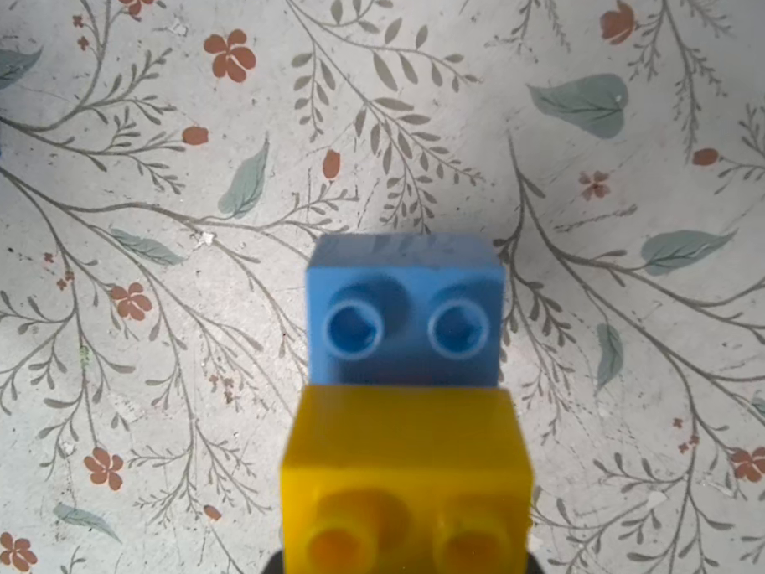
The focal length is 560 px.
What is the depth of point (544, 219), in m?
0.20
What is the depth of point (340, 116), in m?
0.20
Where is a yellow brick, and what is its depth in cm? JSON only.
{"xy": [407, 473], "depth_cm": 7.2}
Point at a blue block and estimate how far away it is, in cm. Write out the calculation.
Pixel: (407, 295)
Opposite edges: (308, 308), (501, 311)
Span in the image = √((501 − 308)² + (311 − 308)²) = 193 px
Actual span ≈ 3.0 cm
Distance = focal length × actual span ÷ span in the image = 560 × 3.0 ÷ 193 = 8.7 cm
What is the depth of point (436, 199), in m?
0.20
